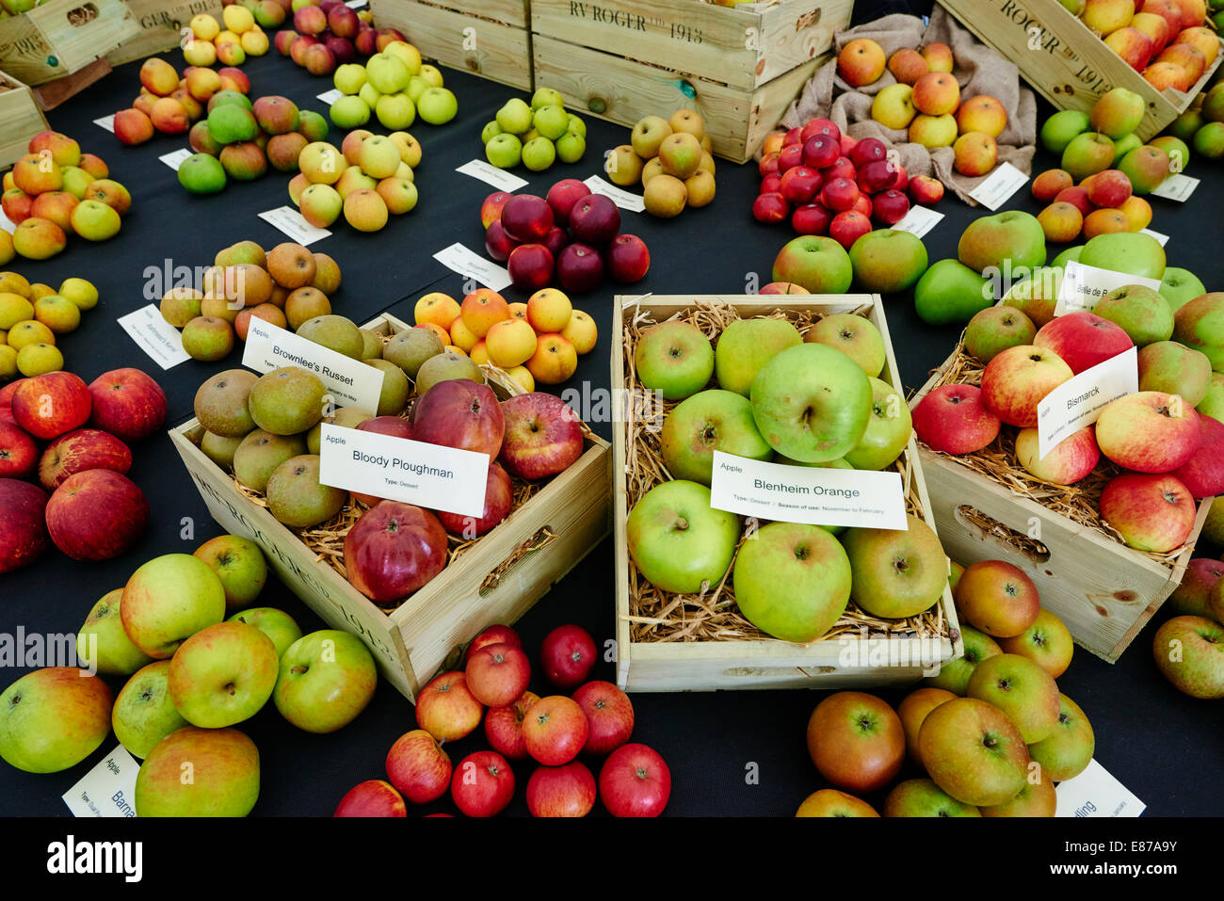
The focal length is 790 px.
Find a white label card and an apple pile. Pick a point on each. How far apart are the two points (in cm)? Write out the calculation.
White label card: pixel (808, 492), depth ≈ 55.1 cm
Apple pile: pixel (519, 738), depth ≈ 54.7 cm
Gap in the image plane ≈ 26.2 cm
Depth gap = 55.1 − 54.7 = 0.4 cm
Total distance = √(gap in the image plane² + depth gap²) = √(26.2² + 0.4²) = 26.2 cm
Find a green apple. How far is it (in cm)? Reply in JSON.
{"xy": [812, 403], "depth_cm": 50.9}
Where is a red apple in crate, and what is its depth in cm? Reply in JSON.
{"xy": [394, 551], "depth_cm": 52.5}
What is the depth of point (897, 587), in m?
0.52
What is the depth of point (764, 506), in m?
0.54
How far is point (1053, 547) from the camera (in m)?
0.61
